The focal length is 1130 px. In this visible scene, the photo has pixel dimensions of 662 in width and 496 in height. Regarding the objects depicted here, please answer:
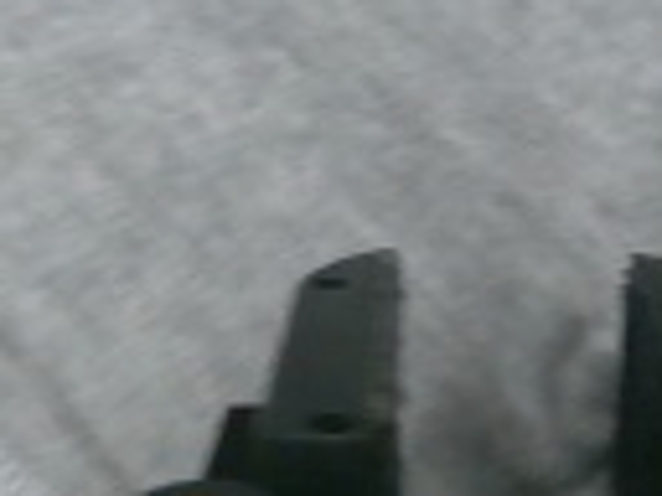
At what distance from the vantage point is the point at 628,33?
140mm

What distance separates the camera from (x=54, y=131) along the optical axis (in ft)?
0.423

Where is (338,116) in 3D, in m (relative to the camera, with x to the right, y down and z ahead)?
(0.001, -0.016, 0.138)

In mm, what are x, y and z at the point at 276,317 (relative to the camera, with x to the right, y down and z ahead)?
(-5, 7, 110)

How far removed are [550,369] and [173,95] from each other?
0.183ft

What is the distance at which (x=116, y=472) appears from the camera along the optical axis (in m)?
0.101

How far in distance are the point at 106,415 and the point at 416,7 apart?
0.230 feet

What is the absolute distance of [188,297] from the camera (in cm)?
11.2

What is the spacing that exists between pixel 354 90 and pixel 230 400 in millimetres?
52

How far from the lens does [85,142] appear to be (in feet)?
0.417

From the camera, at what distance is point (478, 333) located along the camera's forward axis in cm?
10.7

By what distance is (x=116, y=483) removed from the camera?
0.100 m

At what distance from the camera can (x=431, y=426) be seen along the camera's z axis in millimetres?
101

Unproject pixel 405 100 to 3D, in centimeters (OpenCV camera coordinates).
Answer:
(0.9, -1.8, 13.7)

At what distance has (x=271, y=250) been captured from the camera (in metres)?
0.116
